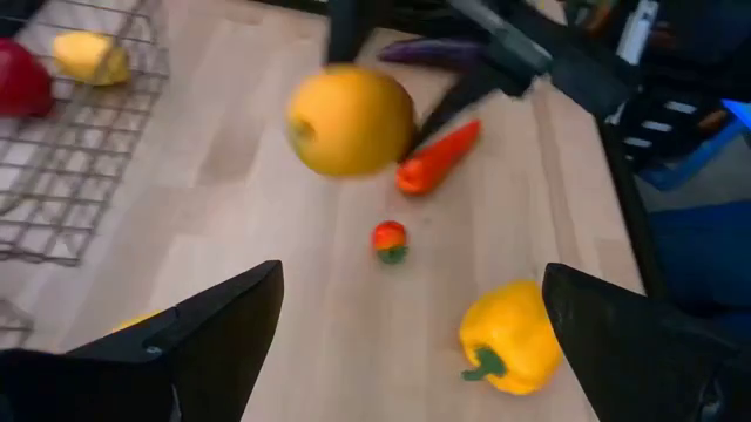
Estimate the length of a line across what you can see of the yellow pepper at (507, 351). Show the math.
Real span: about 7.6 cm
Edges: (488, 294), (522, 393)
Span in the image = sqrt((522 - 488)^2 + (393 - 294)^2) = 105 px
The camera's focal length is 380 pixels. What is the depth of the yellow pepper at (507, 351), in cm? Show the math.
Distance = focal length * real span / span in the image = 380 * 7.6 / 105 = 27.5 cm
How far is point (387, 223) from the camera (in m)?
0.352
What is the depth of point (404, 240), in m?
0.347
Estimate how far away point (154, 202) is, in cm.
35.2
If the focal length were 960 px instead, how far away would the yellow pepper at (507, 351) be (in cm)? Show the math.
Distance = focal length * real span / span in the image = 960 * 7.6 / 105 = 69.5 cm
